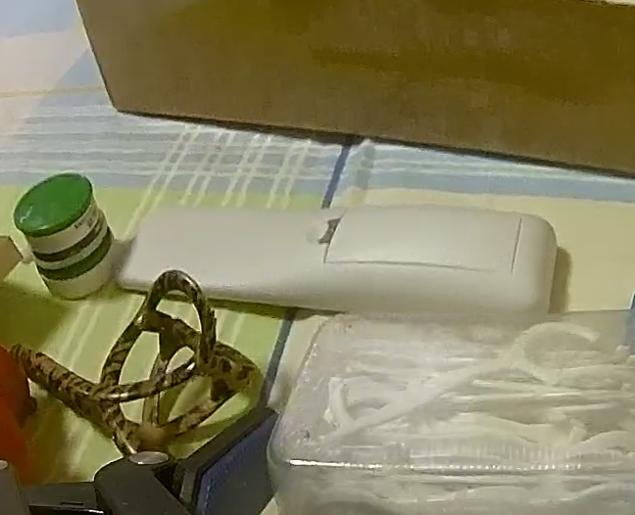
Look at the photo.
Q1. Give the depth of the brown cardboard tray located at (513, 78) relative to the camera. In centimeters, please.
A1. Close to 23.0 centimeters.

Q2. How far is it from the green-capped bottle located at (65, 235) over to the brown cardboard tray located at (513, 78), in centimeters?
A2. Looks like 15.7 centimeters.

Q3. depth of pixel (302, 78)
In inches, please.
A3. 10.7 inches or so.

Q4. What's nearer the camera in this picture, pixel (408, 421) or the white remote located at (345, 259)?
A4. Pixel (408, 421) is closer to the camera.

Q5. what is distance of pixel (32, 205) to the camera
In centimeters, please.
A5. About 24.2 centimeters.

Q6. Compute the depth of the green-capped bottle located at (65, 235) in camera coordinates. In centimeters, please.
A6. Maybe 23.5 centimeters.

